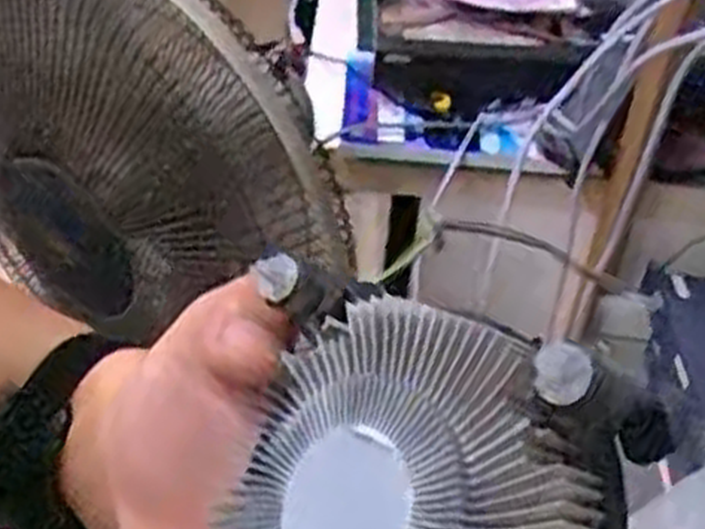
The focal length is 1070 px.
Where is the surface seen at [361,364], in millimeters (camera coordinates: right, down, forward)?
(2, 20, 215)

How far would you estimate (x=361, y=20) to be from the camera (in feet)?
4.188

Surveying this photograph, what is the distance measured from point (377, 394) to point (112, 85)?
568 mm

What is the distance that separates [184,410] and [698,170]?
85.3 centimetres

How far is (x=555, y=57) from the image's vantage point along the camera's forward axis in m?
1.055

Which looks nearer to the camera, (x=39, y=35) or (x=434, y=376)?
(x=434, y=376)

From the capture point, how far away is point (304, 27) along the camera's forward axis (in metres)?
1.312

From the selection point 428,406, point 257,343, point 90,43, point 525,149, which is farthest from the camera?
point 525,149

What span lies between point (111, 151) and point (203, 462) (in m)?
0.528

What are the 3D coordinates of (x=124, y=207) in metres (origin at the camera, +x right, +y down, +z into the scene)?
(-0.164, -0.040, 0.765)

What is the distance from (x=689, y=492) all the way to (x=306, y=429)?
68.9cm

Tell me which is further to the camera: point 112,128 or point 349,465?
point 112,128

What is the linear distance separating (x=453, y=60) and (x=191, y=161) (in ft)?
1.596

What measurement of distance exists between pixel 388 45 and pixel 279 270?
90.3 cm

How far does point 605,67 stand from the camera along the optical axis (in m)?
0.705

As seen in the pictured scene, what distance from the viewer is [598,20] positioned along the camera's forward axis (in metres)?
1.072

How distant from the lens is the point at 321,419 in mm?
214

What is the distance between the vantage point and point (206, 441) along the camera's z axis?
10.39 inches

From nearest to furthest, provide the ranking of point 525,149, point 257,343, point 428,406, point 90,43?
point 428,406 → point 257,343 → point 90,43 → point 525,149

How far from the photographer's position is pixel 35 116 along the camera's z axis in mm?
780

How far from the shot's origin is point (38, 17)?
2.450 ft

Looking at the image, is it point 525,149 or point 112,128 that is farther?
point 525,149

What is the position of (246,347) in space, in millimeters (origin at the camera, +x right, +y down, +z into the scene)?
(-23, 18, 230)
